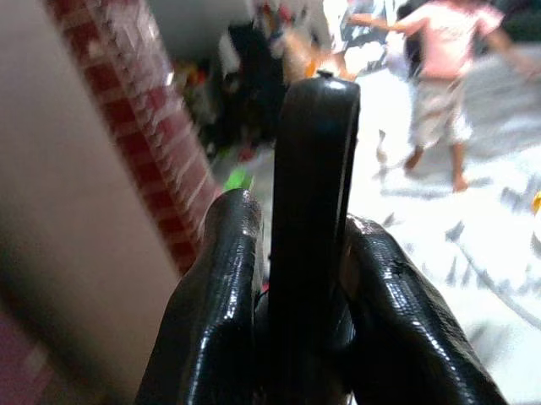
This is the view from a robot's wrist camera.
Input: Can you see whether the spot at pixel (193, 156) or the flat black handle at (314, 194) is farther from the camera?
[A] the flat black handle at (314, 194) [B] the spot at pixel (193, 156)
Output: [B]
Input: From where the camera stands, is the spot at pixel (128, 181) or the spot at pixel (368, 245) closer?
[A] the spot at pixel (128, 181) [B] the spot at pixel (368, 245)
Output: [B]
Input: I want to know how far the spot at pixel (177, 234) is from the camera.
[A] 598 millimetres [B] 1167 millimetres
Output: [A]
Input: What is the distance between the camera and the spot at pixel (85, 326)?
[A] 797 millimetres [B] 1570 millimetres
Output: [A]
